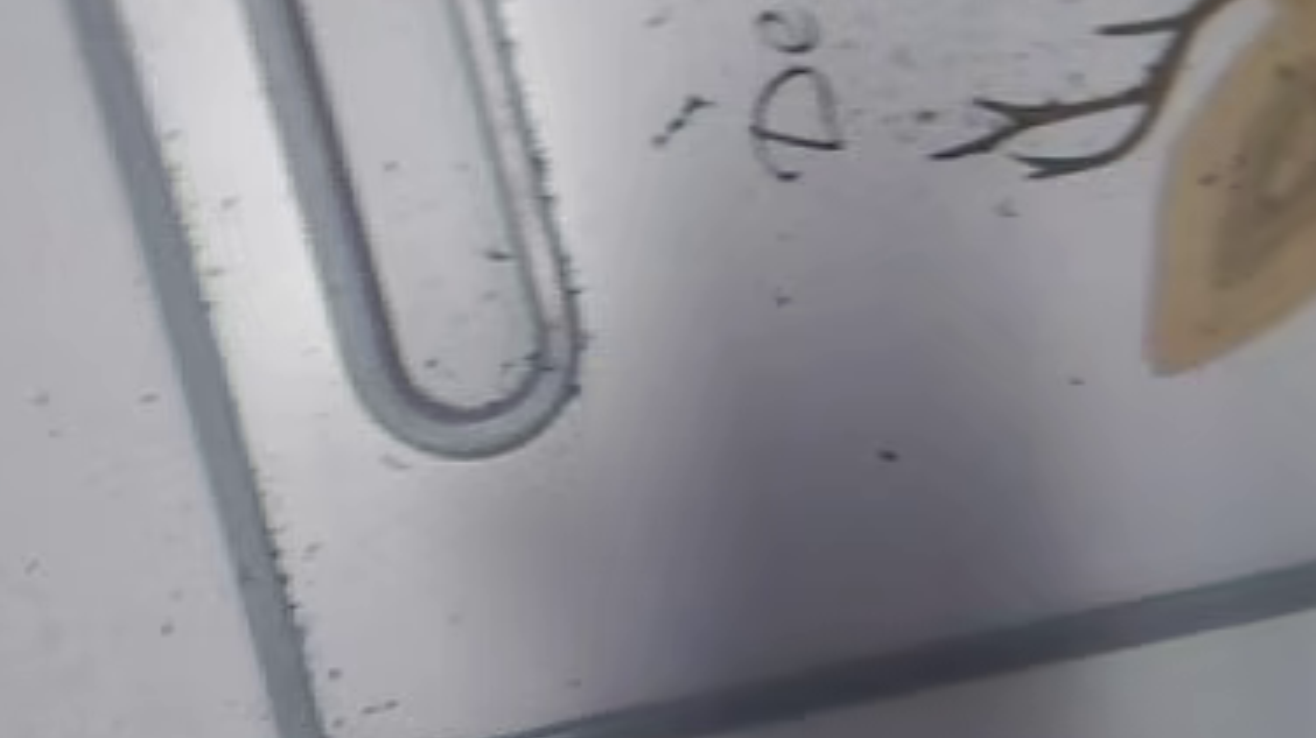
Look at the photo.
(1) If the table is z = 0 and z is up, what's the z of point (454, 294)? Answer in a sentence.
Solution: It's 0.0 centimetres up.
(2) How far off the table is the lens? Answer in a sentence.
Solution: The camera is at 29.4 centimetres.
